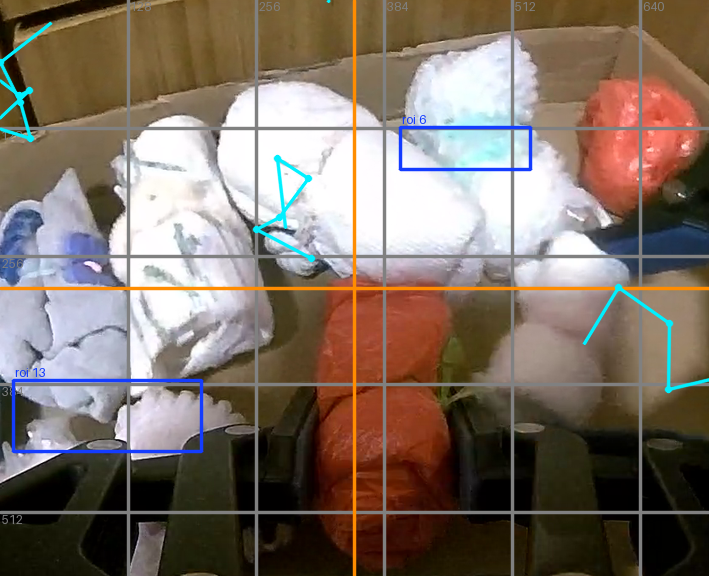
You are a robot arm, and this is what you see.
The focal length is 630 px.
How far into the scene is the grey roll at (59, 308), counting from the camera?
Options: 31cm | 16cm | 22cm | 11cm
16cm
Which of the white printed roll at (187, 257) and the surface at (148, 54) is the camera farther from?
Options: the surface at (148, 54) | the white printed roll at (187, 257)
the surface at (148, 54)
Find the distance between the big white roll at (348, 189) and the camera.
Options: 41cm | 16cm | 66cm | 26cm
16cm
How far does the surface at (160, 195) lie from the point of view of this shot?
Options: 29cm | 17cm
17cm
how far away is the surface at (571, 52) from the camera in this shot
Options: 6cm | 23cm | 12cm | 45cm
23cm
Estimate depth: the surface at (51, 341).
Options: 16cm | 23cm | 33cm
16cm
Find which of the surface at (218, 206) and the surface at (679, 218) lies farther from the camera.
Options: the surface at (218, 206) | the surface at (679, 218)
the surface at (218, 206)
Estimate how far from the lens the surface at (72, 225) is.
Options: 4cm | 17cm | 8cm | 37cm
17cm
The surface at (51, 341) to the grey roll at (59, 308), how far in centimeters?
1cm
